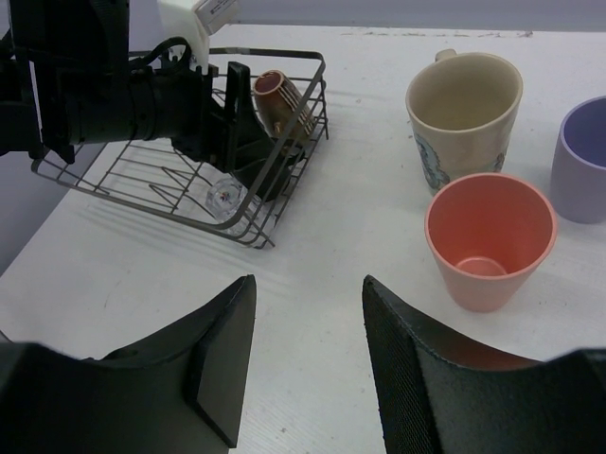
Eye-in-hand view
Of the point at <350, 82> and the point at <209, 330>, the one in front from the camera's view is the point at <209, 330>.
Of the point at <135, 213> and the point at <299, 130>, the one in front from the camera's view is the point at <299, 130>.
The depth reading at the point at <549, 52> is 0.463 m.
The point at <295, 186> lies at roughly 0.500 m from the camera.
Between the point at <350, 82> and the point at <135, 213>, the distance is 0.390 m.
